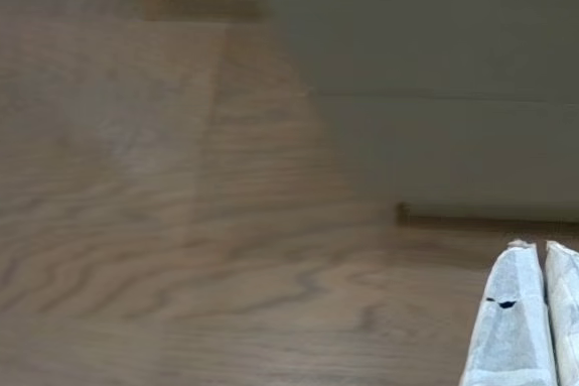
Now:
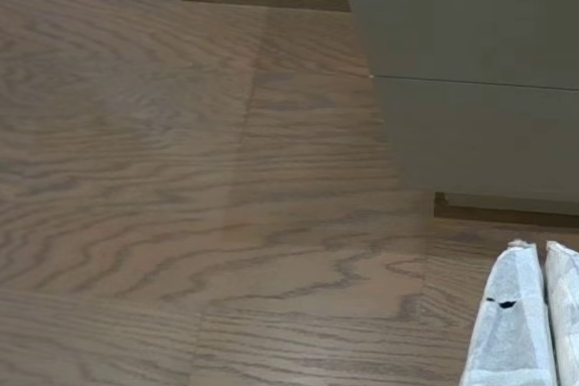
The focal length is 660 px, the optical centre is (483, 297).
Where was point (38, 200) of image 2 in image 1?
[3, 223]
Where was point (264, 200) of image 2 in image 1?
[226, 215]
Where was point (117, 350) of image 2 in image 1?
[82, 370]
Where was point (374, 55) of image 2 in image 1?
[303, 72]
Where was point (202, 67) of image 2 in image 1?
[164, 85]
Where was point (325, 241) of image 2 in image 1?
[287, 255]
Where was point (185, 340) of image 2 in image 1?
[150, 358]
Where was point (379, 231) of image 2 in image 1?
[340, 243]
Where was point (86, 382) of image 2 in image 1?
out of view
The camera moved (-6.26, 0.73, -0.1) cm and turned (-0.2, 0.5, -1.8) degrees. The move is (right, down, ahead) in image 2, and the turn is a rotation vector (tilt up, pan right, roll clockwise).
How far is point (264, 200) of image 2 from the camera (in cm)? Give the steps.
Match in image 1: (226, 215)
Lens distortion: small
Corrected for the turn = (226, 215) rotated by (0.2, -0.5, 1.8) degrees = (222, 204)
Disparity in x = 222 − 264 = -42 px
Pixels from centre = 222 − 483 = -261 px
Depth = (focal length × move right − pixels from centre × move ahead) ÷ disparity = (660 × (-6.26) − (-261) × (-0.1)) ÷ (-42) = (-4131.6 − 26.1) ÷ (-42) = -4157.7 ÷ (-42) = 99.0 cm
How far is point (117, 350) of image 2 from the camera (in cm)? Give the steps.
Match in image 1: (82, 370)
Lens distortion: small
Corrected for the turn = (82, 370) rotated by (0.2, -0.5, 1.8) degrees = (72, 355)
Disparity in x = 72 − 117 = -45 px
Pixels from centre = 72 − 483 = -411 px
Depth = (focal length × move right − pixels from centre × move ahead) ÷ disparity = (660 × (-6.26) − (-411) × (-0.1)) ÷ (-45) = (-4131.6 − 41.1) ÷ (-45) = -4172.7 ÷ (-45) = 92.7 cm
